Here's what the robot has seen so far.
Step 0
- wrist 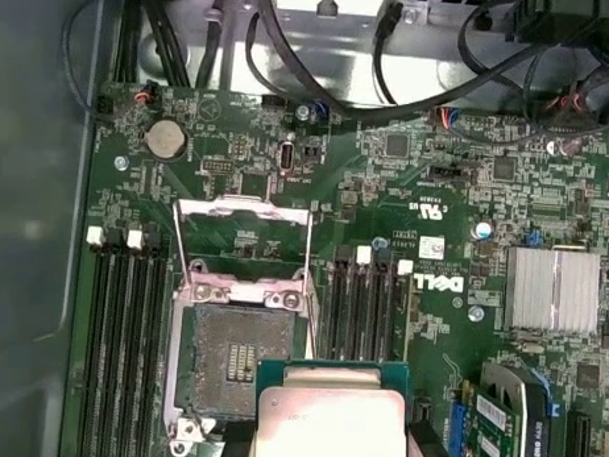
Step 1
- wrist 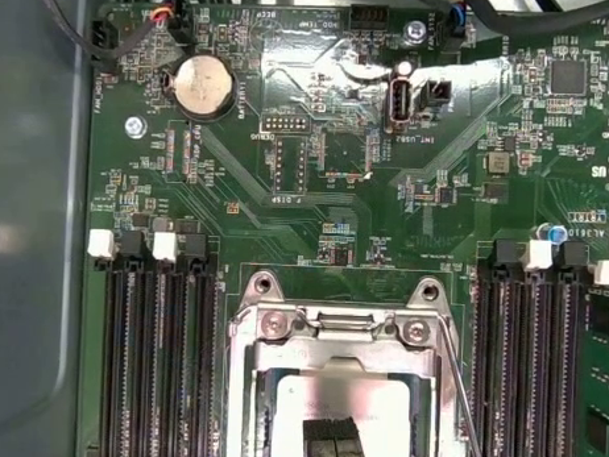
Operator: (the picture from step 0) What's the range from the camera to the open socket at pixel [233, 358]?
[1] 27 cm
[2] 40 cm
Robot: [1] 27 cm
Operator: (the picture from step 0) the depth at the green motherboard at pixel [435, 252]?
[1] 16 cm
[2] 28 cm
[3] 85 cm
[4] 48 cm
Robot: [2] 28 cm
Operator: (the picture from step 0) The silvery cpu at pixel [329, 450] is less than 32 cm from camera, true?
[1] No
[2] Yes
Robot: [2] Yes
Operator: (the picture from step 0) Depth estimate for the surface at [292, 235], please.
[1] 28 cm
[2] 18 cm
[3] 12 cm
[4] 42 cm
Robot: [1] 28 cm
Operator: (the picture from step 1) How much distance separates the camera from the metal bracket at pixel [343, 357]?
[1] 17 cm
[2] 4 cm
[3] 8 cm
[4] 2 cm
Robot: [1] 17 cm
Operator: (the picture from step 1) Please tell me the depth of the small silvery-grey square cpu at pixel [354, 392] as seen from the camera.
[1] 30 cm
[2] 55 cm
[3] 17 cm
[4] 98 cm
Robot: [3] 17 cm
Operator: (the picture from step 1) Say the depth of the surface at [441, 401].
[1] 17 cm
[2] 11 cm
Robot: [1] 17 cm
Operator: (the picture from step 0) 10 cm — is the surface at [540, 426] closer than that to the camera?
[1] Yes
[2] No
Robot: [2] No
